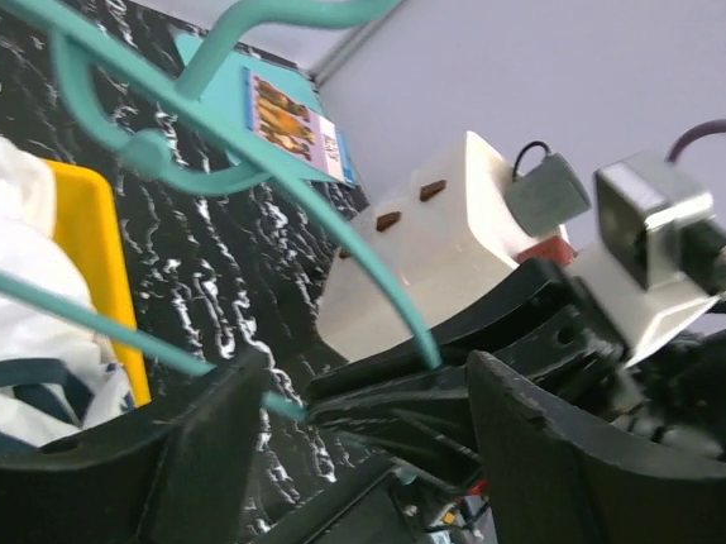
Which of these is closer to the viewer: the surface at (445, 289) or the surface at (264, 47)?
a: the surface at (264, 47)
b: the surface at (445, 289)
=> b
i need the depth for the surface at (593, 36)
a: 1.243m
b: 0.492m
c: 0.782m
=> c
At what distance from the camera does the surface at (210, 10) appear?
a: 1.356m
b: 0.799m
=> b
